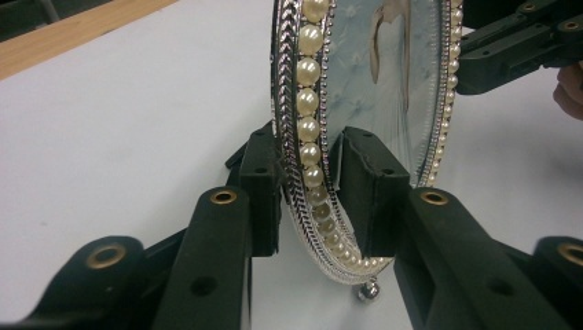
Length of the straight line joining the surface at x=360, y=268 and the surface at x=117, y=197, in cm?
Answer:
15.4 cm
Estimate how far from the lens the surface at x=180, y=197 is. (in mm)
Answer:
190 mm
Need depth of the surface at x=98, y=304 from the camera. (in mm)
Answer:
48 mm
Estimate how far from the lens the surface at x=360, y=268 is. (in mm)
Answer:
114 mm
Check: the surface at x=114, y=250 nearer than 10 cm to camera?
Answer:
Yes
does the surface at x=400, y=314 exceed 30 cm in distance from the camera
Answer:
No
